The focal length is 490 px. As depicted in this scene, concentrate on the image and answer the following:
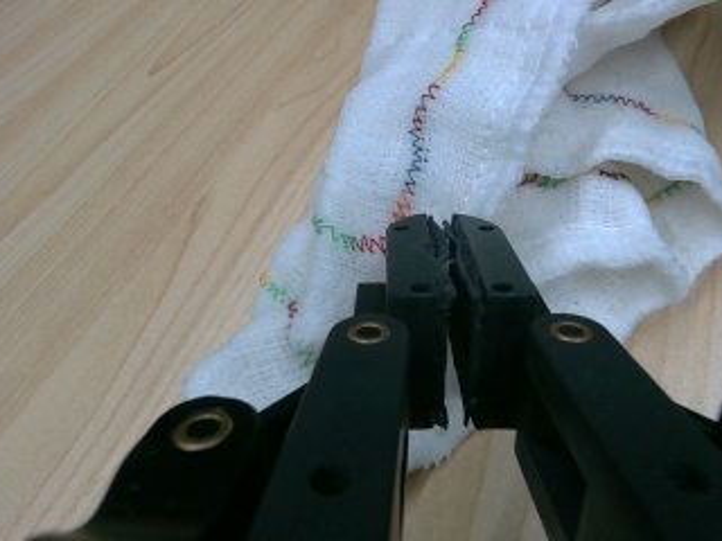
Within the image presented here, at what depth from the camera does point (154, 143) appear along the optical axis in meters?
0.186

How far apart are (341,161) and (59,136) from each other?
143 millimetres

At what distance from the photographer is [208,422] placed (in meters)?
0.066

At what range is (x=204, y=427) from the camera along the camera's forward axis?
6.5cm

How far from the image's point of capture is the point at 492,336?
78 millimetres

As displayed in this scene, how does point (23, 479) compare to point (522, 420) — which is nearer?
point (522, 420)

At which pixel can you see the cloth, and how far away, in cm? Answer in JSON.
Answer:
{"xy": [470, 125], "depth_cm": 11.4}

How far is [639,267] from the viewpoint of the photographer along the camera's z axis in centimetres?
10.8

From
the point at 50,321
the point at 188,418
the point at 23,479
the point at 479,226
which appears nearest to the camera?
the point at 188,418

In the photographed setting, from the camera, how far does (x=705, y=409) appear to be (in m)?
0.109

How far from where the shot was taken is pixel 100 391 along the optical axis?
142 mm

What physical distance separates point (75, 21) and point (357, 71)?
0.142 metres

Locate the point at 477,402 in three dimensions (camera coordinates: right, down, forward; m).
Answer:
(0.020, 0.023, 0.083)

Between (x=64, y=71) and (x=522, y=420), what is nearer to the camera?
(x=522, y=420)

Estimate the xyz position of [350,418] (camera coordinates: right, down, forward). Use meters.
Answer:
(-0.001, 0.018, 0.060)

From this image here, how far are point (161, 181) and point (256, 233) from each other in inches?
1.76

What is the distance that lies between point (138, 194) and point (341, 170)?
9.8 centimetres

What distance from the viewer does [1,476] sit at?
13.6 cm
